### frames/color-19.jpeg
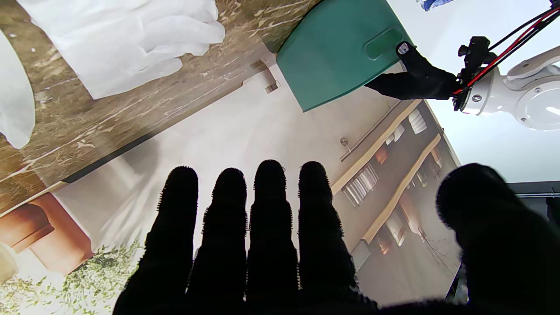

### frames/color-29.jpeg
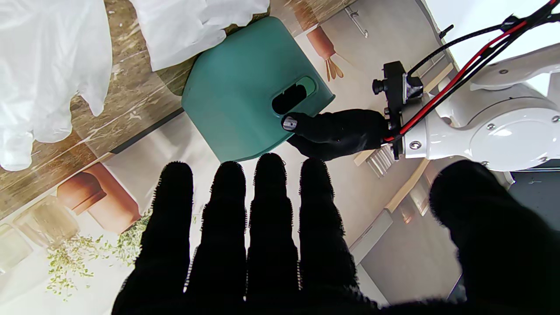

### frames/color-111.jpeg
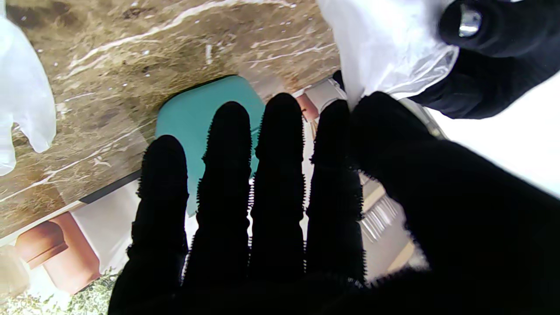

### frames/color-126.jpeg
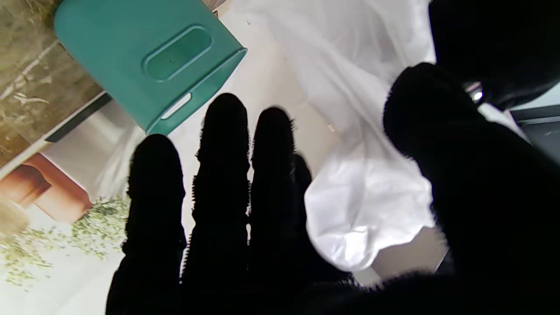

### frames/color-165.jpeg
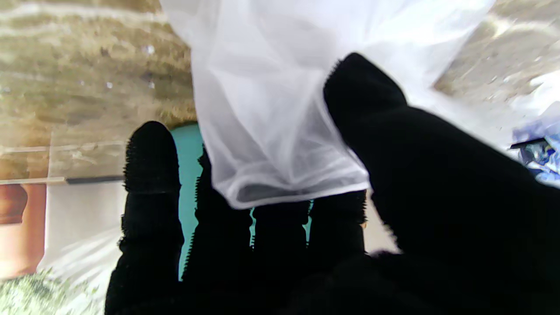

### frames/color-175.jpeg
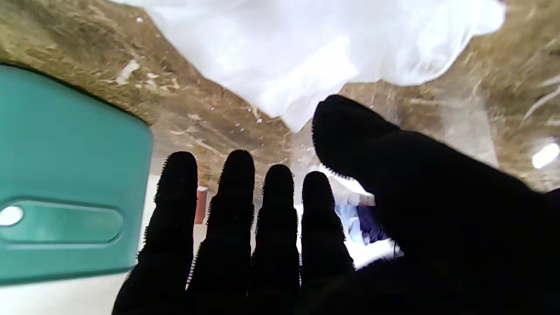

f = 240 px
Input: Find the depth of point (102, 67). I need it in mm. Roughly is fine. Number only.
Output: 171
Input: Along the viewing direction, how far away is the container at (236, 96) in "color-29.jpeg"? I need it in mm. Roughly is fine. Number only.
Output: 294
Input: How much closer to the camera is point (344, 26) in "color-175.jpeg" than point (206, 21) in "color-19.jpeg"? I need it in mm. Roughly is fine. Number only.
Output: 75
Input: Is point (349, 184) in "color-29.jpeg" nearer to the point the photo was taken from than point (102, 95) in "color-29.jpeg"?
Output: no
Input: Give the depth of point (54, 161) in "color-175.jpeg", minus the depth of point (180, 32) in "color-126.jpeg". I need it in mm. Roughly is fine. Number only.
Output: -82
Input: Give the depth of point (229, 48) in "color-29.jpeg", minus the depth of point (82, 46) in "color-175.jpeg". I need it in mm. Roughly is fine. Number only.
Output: 141
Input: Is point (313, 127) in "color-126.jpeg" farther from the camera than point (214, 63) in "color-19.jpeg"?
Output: yes
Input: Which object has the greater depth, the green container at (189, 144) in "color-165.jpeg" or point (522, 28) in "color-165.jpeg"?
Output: green container at (189, 144) in "color-165.jpeg"
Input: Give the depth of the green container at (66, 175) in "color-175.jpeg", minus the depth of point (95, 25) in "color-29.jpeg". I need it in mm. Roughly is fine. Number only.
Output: 38
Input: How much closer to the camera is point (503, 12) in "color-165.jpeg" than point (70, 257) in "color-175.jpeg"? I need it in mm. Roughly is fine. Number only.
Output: 50
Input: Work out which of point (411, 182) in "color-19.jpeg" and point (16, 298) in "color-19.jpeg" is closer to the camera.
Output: point (16, 298) in "color-19.jpeg"
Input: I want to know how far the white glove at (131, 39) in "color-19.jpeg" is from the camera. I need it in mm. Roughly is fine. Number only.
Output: 167
